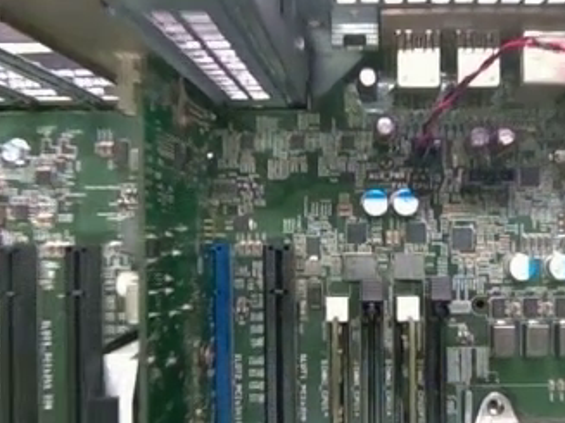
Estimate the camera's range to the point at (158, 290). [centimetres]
15.9 cm
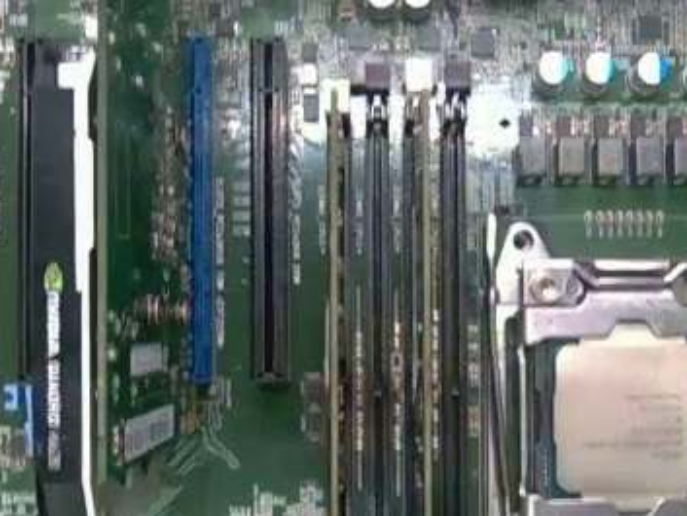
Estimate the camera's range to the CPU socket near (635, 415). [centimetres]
19.5 cm
